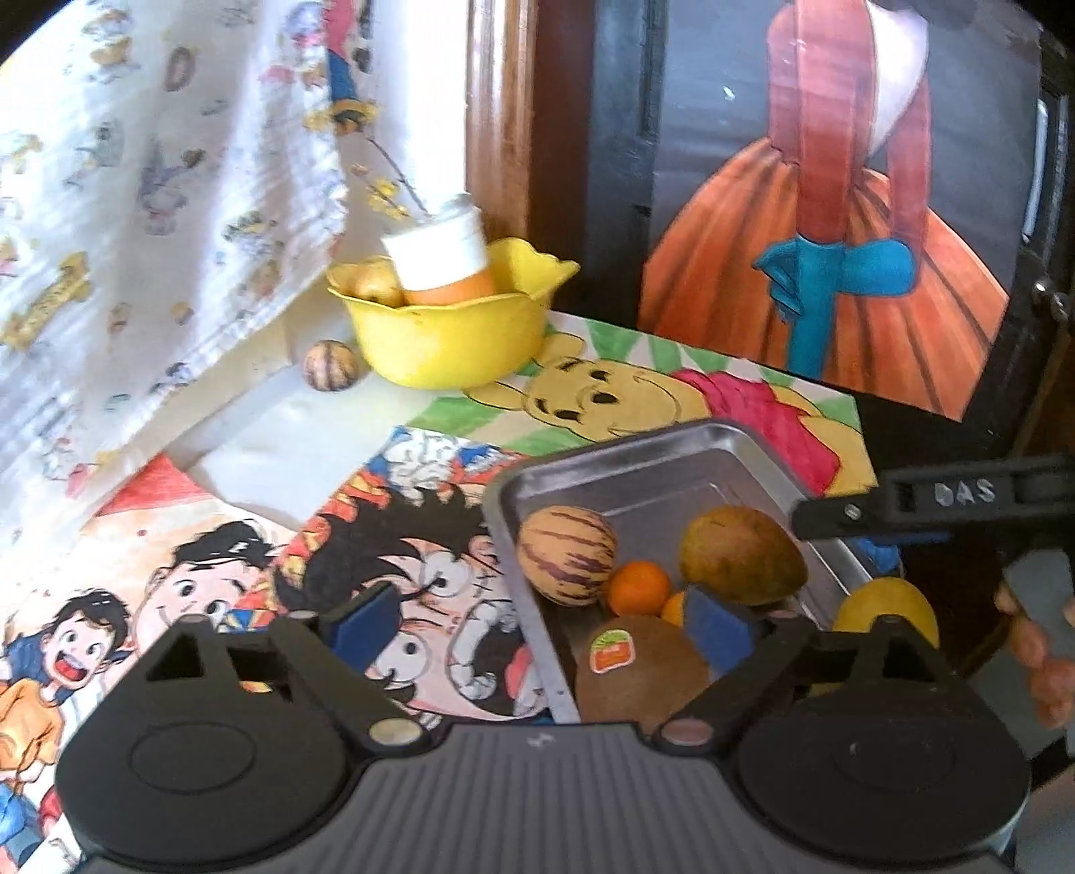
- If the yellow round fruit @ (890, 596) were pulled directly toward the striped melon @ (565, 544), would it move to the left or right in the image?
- Left.
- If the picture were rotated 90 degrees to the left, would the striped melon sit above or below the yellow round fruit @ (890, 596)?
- Below.
